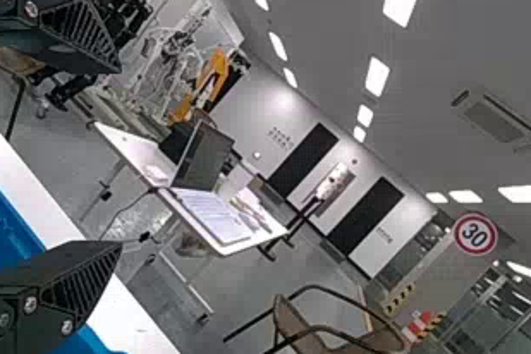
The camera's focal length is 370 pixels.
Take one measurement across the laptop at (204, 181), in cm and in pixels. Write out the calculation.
True size ~ 34.1 cm
Endpoints: (194, 129), (217, 240)
Size in pixels = sqrt((217 - 194)**2 + (240 - 129)**2) = 113 px
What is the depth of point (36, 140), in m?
2.534
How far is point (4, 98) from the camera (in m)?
2.671
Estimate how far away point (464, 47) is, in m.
3.187
